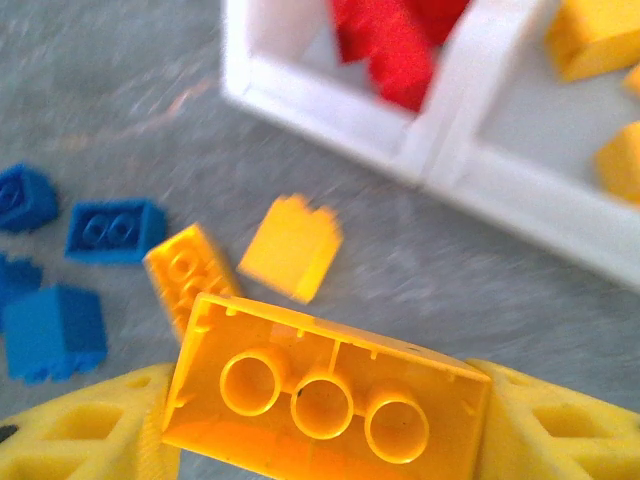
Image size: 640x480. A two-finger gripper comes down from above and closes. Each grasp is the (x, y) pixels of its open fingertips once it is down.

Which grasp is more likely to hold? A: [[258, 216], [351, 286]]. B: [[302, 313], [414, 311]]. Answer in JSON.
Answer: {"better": "A", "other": "finger_hits_object"}

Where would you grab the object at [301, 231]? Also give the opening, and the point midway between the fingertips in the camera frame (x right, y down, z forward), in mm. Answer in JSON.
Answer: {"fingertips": [[262, 192], [345, 327]], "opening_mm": 87, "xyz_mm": [-12, 10, 206]}

